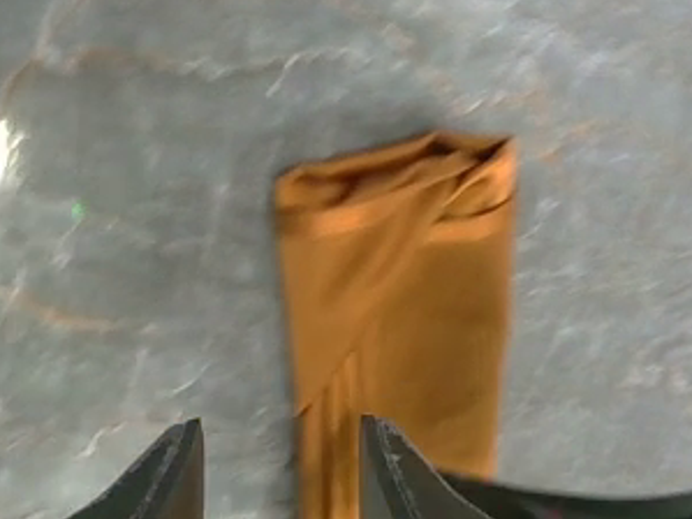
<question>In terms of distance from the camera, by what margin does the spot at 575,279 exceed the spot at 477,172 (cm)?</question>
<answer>7.4 centimetres more distance.</answer>
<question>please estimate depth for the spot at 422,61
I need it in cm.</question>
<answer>About 28.8 centimetres from the camera.</answer>
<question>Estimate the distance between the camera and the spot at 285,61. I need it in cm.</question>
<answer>Around 26.0 centimetres.</answer>
